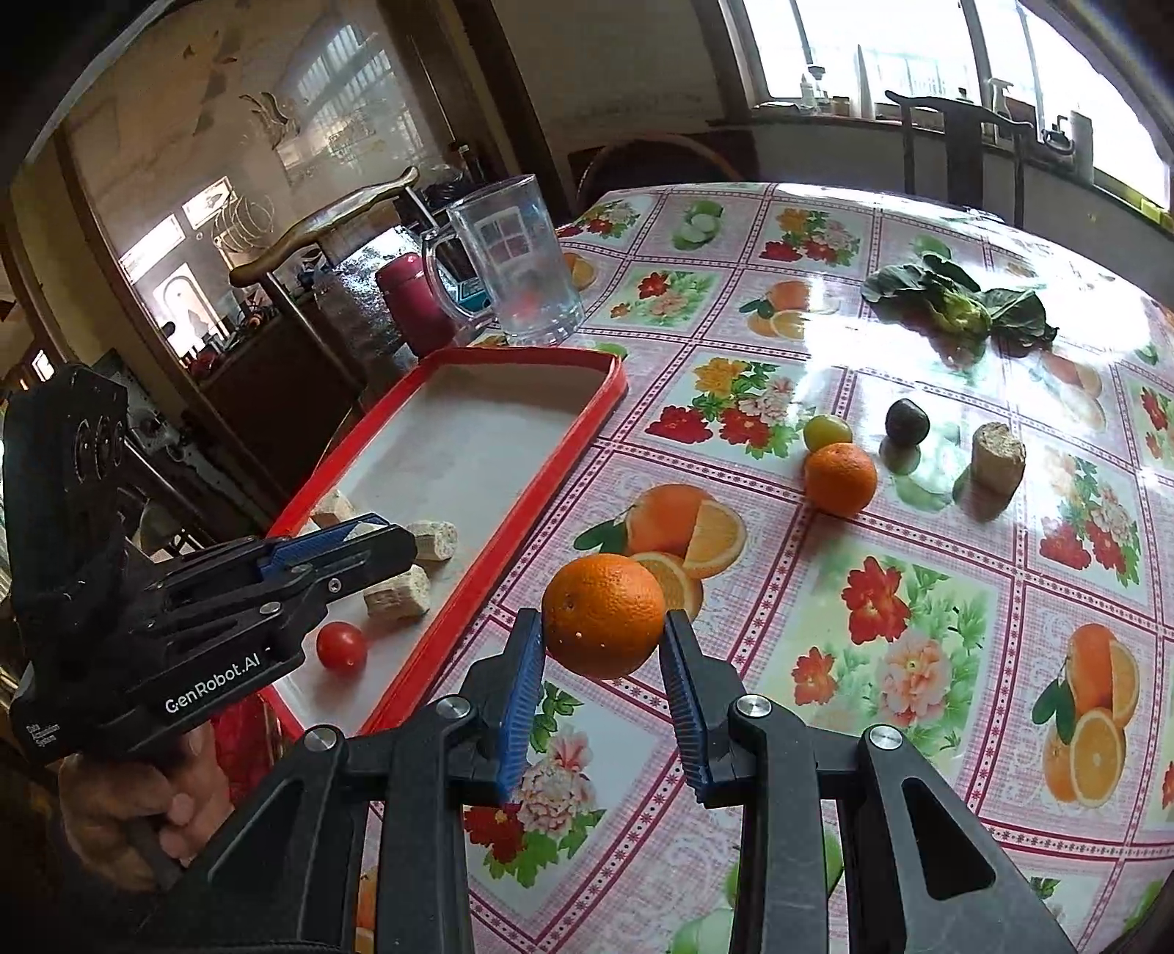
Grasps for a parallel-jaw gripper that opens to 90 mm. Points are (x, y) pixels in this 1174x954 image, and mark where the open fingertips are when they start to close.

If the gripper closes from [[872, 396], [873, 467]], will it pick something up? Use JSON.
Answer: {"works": false, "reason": "slips"}

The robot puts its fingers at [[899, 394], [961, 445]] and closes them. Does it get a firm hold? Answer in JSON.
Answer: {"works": false, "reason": "misses"}

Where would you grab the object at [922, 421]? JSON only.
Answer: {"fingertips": [[869, 403], [941, 467]]}

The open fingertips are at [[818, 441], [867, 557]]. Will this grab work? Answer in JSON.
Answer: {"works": true}

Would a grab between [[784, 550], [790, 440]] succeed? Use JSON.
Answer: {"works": false, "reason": "slips"}

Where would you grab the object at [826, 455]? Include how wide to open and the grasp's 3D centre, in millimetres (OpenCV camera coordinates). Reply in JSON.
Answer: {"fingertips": [[781, 467], [894, 520]], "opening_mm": 66, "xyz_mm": [118, -6, 202]}

